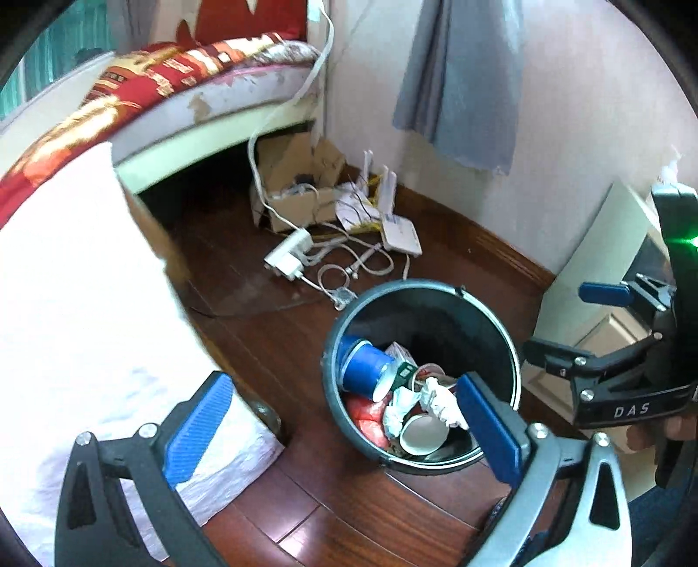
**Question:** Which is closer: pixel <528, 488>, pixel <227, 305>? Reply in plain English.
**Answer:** Pixel <528, 488>, by the look of it.

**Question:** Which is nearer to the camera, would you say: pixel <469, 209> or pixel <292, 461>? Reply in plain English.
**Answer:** Closer: pixel <292, 461>

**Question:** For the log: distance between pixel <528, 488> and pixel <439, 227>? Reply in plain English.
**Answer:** approx 84.2 cm

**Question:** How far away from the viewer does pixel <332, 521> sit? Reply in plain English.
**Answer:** About 33.8 cm from the camera.

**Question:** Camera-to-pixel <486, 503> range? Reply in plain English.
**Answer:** Roughly 34.0 cm from the viewpoint.

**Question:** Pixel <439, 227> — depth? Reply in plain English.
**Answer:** Maybe 79.3 cm.

